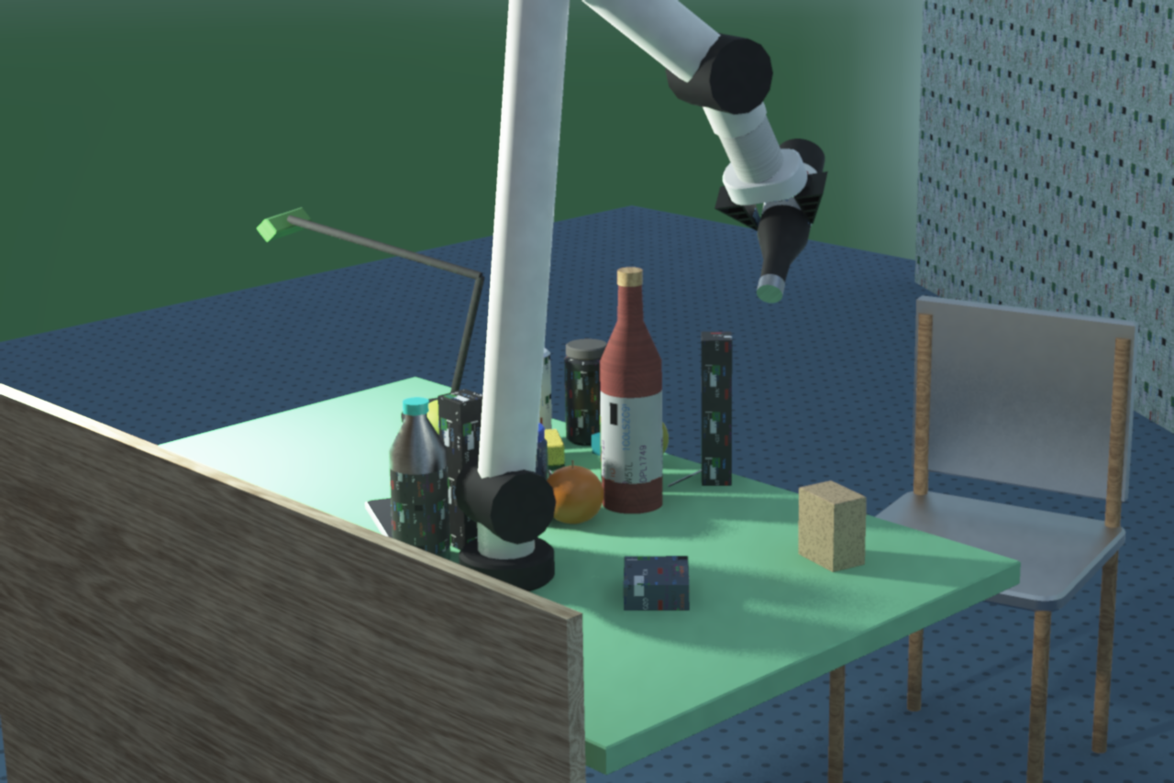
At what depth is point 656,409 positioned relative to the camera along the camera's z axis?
2574 mm

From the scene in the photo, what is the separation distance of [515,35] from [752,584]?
0.667 m

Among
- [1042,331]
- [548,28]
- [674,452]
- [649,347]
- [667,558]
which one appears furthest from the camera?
[674,452]

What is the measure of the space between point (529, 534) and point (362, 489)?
42.0cm

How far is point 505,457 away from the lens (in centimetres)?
233.1

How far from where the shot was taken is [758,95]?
2299 millimetres

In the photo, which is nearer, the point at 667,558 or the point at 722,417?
the point at 667,558

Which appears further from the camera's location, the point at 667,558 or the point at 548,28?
the point at 667,558

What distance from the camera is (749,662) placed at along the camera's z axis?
2.168 meters

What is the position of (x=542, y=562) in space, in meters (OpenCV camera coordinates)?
(-0.050, 0.192, 2.361)

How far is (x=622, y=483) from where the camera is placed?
258.9 centimetres

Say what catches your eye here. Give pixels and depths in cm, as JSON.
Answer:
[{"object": "bottle", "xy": [419, 482], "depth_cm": 240.5}]

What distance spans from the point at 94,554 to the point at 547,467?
0.555 metres

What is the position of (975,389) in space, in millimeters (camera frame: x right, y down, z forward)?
(734, -4, 3967)

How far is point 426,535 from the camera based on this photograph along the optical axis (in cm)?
242.5

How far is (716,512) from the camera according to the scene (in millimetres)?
2597

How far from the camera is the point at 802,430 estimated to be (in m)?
5.961

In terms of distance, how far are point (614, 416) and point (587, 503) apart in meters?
0.115
